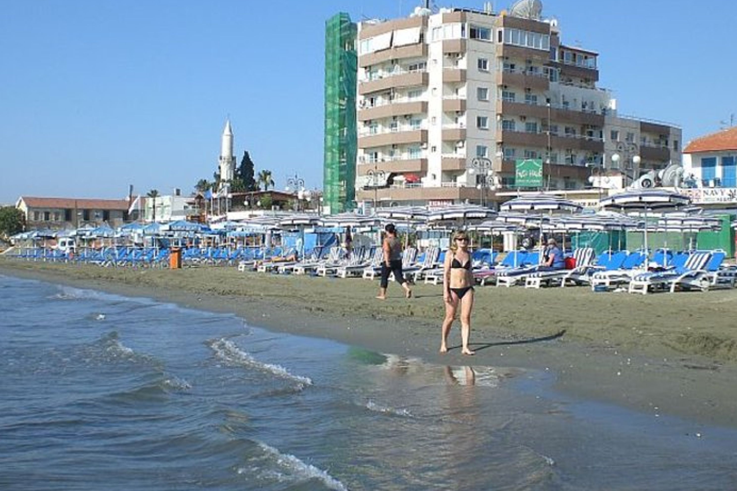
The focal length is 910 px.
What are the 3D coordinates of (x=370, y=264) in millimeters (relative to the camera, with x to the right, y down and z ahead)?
(91, 692, 33124)

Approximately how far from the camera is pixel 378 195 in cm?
6969

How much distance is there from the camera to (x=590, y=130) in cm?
7349

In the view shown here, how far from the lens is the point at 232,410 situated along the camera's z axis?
33.7 feet

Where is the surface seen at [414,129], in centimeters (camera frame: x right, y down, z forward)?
(352, -885, 6956)

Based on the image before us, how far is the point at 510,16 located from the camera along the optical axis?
6979 centimetres

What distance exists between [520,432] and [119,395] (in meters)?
5.38

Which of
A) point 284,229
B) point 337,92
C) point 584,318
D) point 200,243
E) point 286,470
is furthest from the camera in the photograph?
point 337,92

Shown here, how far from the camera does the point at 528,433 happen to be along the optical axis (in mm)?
8630

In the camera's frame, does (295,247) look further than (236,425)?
Yes

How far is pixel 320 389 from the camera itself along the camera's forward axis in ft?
37.5

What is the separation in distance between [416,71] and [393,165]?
7389 mm

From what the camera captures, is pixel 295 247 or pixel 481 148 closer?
pixel 295 247

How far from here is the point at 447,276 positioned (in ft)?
42.5

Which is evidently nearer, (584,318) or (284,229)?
(584,318)

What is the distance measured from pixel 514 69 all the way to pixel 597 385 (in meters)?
61.5

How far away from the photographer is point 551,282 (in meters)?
25.6

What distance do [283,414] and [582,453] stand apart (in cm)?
359

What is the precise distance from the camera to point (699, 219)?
91.8 feet

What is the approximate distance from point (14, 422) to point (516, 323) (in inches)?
366

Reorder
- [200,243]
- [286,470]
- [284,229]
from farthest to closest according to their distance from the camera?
[200,243]
[284,229]
[286,470]

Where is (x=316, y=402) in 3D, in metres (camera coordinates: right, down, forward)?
(-0.61, 1.82, 10.62)

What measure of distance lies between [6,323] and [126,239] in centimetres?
5147
